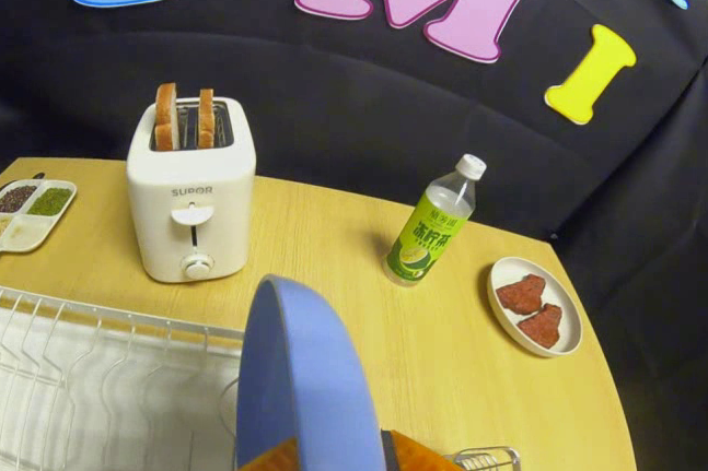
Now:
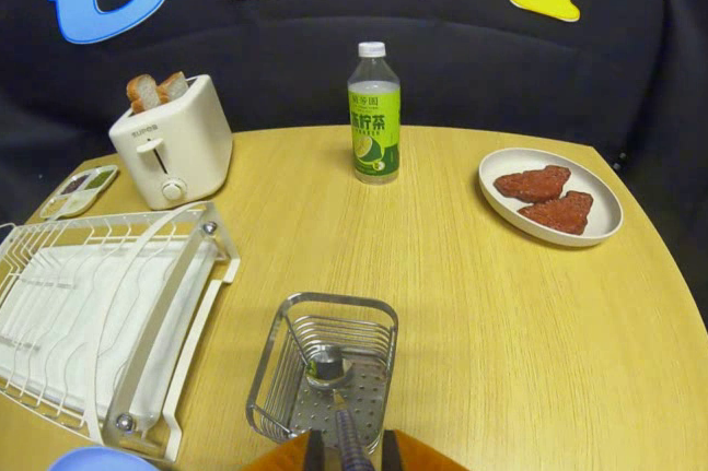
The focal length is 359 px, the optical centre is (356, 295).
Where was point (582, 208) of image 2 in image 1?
[555, 321]
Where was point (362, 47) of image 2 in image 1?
[465, 162]
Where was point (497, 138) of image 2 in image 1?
[483, 233]
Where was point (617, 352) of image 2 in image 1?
[578, 439]
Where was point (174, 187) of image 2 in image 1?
[202, 265]
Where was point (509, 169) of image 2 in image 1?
[507, 279]
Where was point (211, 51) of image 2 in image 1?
[229, 62]
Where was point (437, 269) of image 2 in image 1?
[472, 386]
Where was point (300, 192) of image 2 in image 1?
[336, 287]
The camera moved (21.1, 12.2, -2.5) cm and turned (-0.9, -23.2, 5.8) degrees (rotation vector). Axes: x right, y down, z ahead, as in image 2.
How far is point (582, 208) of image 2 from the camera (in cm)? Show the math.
In image 1: (555, 321)
Lens distortion: too large to triangulate
Depth ≈ 35.5 cm
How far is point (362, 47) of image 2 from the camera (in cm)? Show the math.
In image 1: (465, 162)
Lens distortion: too large to triangulate
Depth ≈ 28.6 cm
